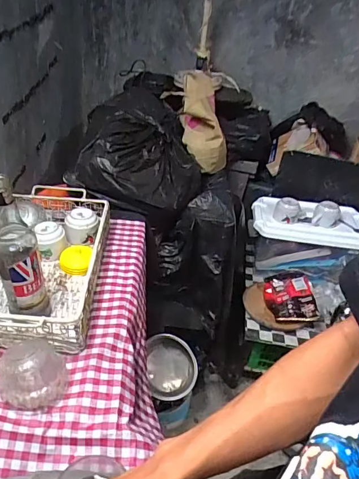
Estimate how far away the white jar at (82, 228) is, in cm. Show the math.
Edge pixels: (81, 207), (81, 244)
Real size: about 8.7 cm
Size in pixels = 244 - 207 = 37 px
Focal length: about 410 px
Depth = focal length * real size / size in pixels = 410 * 8.7 / 37 = 96.4 cm
